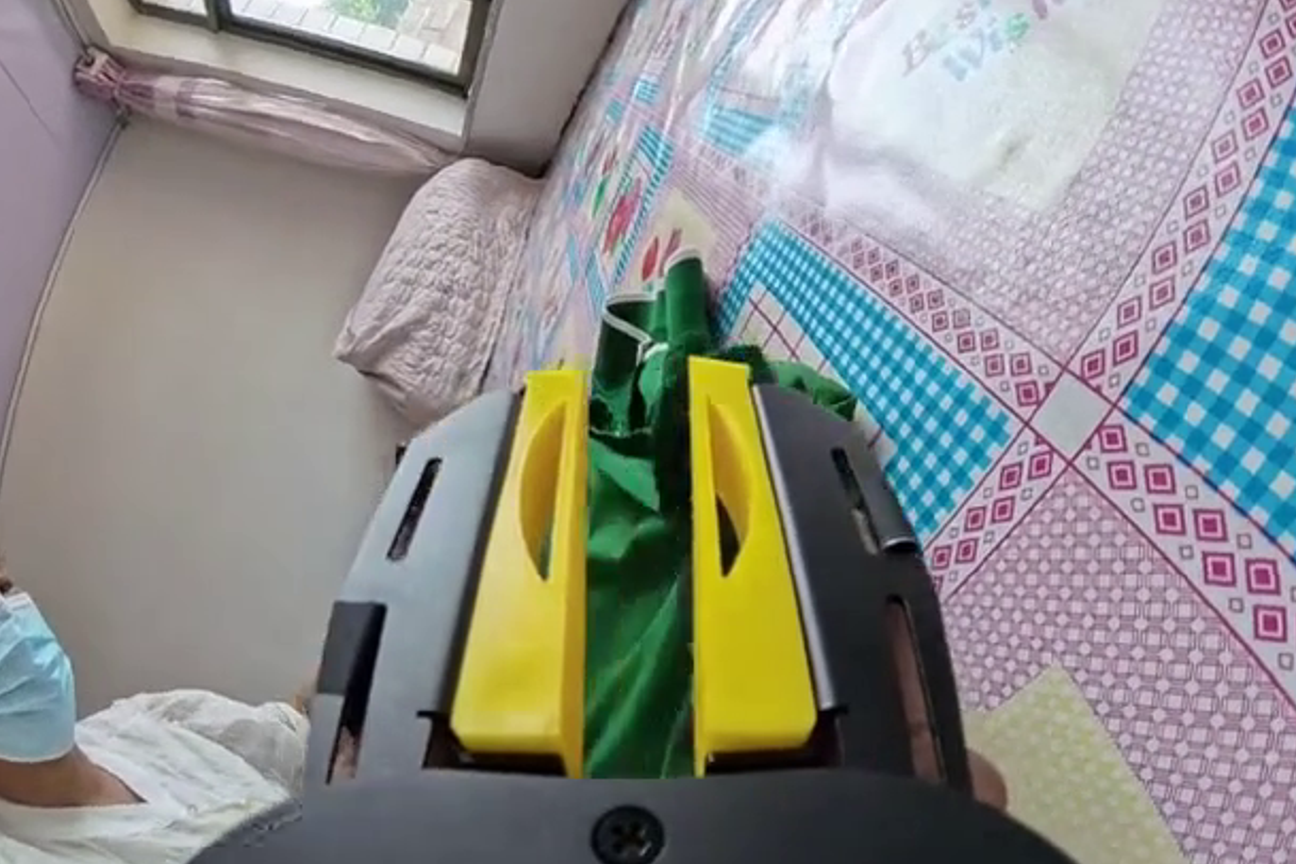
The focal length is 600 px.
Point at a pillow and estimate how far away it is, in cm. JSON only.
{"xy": [426, 324], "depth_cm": 220.4}
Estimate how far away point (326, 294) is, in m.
2.453
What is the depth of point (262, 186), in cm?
233.7
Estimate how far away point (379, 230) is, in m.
2.562
